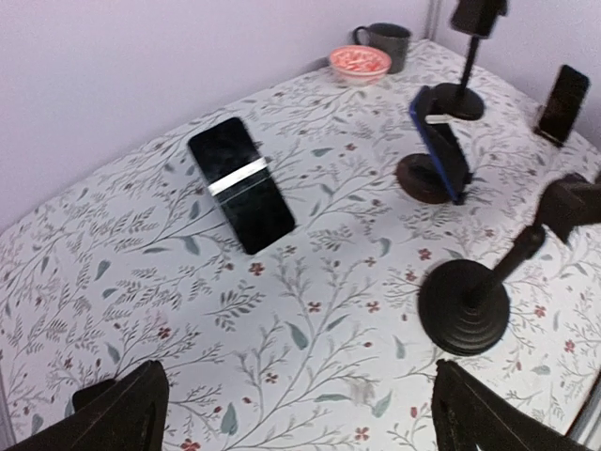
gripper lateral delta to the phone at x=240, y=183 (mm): 63 to the left
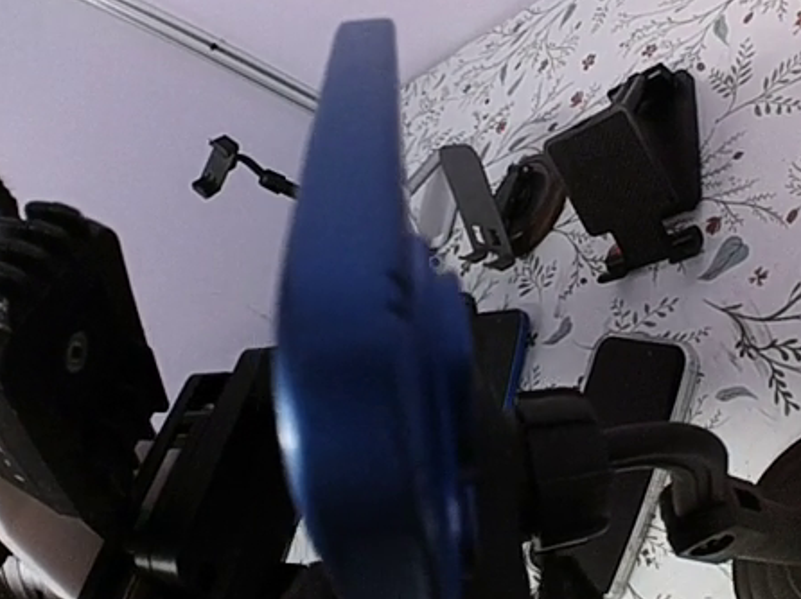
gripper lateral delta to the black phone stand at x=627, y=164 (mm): 112 to the right
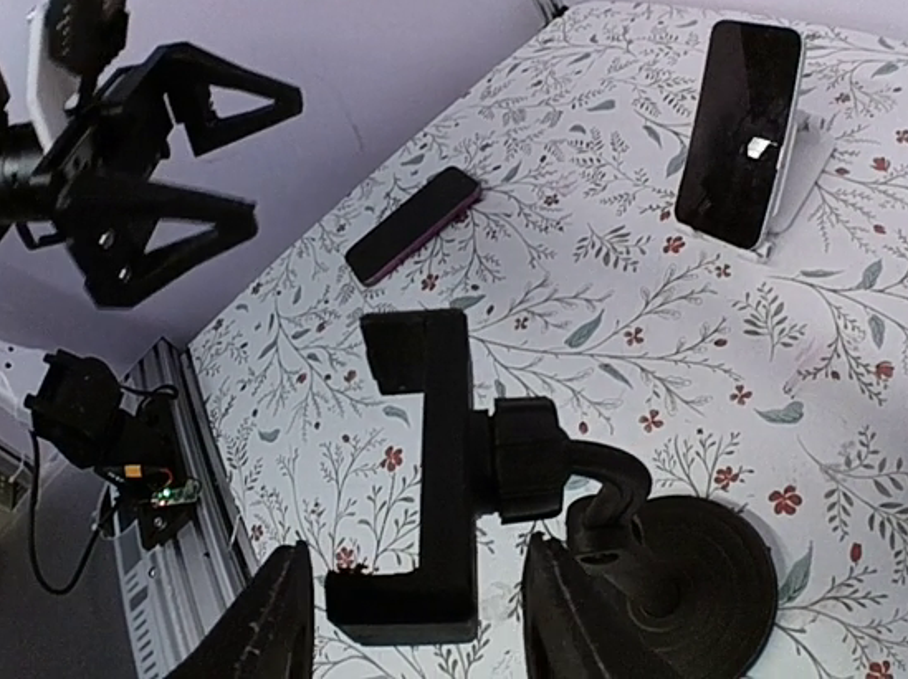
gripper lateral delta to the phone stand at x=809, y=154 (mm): 296 to the right
